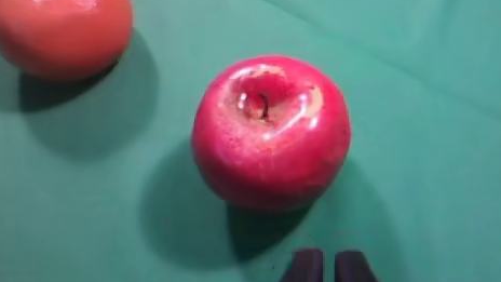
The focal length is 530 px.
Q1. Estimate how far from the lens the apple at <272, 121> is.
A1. 0.242 m

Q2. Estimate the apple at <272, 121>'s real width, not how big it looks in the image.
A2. 0.073 m

